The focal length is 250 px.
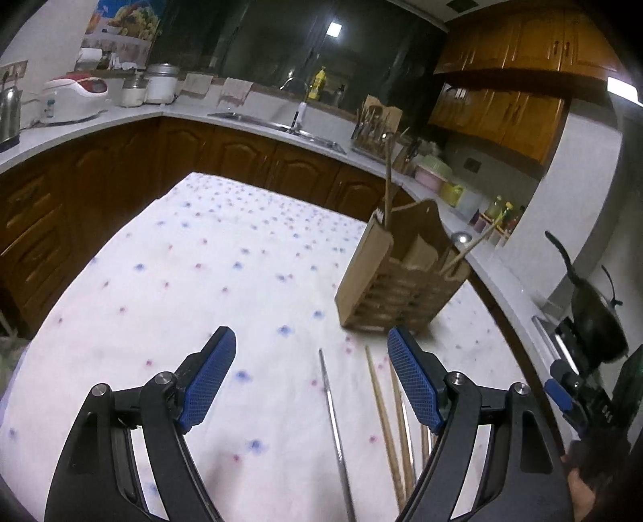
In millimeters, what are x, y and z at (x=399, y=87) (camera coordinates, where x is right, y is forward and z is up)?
(714, 1500, 1396)

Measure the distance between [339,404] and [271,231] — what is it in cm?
31.5

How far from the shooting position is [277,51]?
1354mm

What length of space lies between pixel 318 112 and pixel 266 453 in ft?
5.937

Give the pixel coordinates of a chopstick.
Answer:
(388, 189)

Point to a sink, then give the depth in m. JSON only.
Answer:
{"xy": [277, 121], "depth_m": 1.538}

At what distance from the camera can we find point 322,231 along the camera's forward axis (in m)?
0.516

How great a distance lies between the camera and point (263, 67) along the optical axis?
142.1 centimetres

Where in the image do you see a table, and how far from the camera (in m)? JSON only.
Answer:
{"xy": [161, 281], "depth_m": 0.263}

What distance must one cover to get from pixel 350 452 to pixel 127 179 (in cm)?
138.7

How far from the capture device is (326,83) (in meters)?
1.462

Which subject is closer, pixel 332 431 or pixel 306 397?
pixel 332 431

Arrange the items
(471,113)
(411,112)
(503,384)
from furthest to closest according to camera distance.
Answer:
(411,112) > (471,113) > (503,384)

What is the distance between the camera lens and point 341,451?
0.596 ft

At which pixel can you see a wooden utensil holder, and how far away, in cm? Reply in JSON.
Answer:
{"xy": [396, 277], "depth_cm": 27.3}

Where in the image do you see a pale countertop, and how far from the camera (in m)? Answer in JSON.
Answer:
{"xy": [121, 117], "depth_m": 0.732}

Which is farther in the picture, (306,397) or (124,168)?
(124,168)

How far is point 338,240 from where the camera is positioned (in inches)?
20.08

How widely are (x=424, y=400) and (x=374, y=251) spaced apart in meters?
0.217

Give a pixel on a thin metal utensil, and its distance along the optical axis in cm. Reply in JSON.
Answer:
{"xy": [335, 427], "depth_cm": 20.2}

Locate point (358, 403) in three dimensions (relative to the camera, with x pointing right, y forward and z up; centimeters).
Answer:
(5.3, 23.1, -14.9)

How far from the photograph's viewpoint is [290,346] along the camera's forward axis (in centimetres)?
26.6

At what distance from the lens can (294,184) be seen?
1290mm
